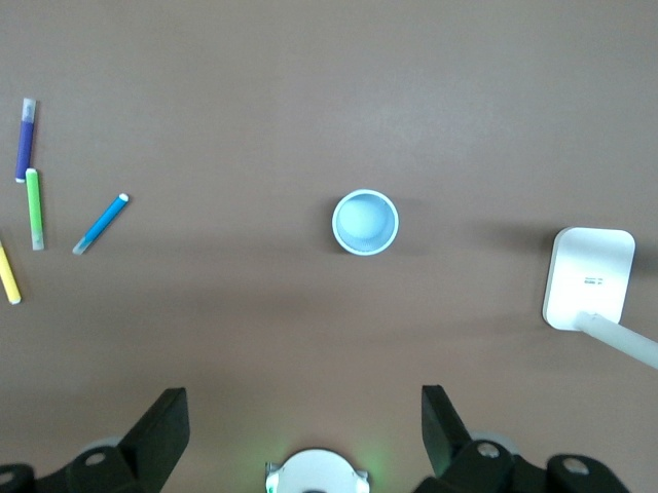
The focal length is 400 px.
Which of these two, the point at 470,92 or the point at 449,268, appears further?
the point at 449,268

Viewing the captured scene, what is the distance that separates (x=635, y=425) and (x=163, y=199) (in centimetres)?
89.8

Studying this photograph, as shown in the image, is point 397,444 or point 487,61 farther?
point 397,444

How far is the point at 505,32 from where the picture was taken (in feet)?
1.909

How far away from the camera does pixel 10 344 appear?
0.701 metres

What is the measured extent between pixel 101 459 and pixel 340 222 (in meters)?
0.538

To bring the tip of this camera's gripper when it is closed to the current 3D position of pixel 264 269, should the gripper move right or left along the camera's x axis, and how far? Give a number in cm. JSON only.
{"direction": "left", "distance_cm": 10.0}

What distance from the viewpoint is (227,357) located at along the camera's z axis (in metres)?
0.693

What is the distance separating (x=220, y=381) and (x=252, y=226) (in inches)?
11.24

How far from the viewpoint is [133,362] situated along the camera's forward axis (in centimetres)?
70.0

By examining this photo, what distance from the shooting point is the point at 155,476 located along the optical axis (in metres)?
0.122

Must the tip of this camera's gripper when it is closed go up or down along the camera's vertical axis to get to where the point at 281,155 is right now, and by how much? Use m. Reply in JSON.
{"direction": "up", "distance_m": 0.205}

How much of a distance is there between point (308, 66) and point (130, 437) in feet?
1.924

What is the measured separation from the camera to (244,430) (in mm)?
719

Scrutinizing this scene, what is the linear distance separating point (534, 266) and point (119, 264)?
27.07 inches

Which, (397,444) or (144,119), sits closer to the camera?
(144,119)

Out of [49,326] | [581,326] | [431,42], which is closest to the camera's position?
[431,42]

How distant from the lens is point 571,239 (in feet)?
2.034

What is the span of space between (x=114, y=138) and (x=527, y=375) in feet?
2.597

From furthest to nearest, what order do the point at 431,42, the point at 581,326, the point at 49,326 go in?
the point at 49,326 → the point at 581,326 → the point at 431,42

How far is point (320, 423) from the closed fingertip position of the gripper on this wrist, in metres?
0.605

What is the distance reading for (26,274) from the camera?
675 millimetres

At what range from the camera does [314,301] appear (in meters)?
0.669

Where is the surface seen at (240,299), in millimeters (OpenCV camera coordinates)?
(-154, 87, 672)

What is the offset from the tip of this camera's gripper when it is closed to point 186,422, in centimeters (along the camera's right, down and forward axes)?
(-4.4, 0.7, -1.4)

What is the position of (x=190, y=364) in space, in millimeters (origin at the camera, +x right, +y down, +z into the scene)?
(-248, 204, 697)

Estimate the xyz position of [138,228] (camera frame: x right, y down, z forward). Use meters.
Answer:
(-0.319, -0.033, 0.654)
